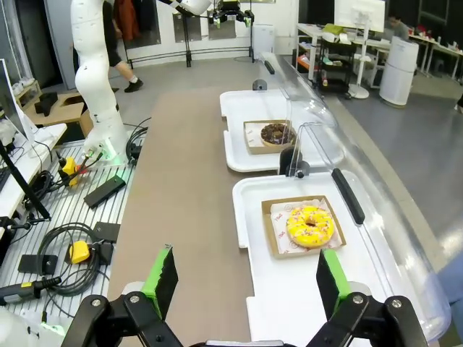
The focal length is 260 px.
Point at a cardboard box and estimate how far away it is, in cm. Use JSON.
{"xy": [291, 202], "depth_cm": 54.1}
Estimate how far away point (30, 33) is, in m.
2.894
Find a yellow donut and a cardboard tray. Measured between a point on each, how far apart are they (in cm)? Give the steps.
Yellow donut: pixel (309, 224), depth ~ 50.9 cm
Cardboard tray: pixel (262, 150), depth ~ 68.2 cm
Difference in the image plane ~ 18.4 cm
Depth difference = 68.2 - 50.9 = 17.3 cm
Distance = sqrt(difference in the image plane**2 + depth difference**2) = sqrt(18.4**2 + 17.3**2) = 25.3 cm
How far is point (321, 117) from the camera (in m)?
0.528
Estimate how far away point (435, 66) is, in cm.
392.3
